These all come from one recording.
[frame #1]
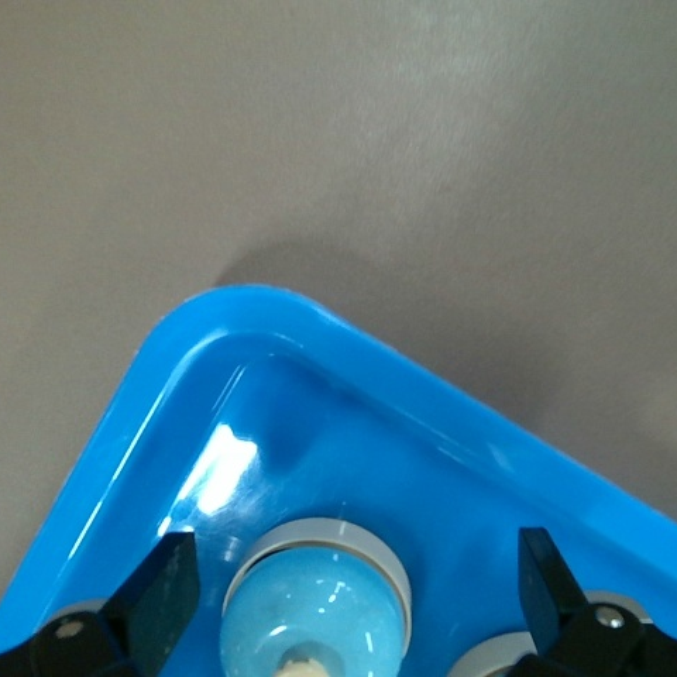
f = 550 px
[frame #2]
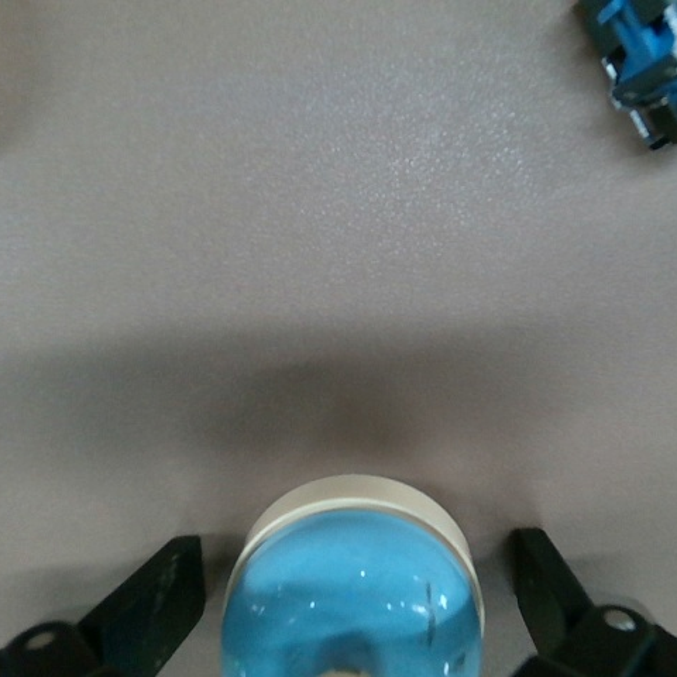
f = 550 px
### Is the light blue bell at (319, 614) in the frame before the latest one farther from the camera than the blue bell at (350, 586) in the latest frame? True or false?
true

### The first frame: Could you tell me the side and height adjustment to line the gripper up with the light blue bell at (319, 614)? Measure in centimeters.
1.2 cm to the left, 2.3 cm down

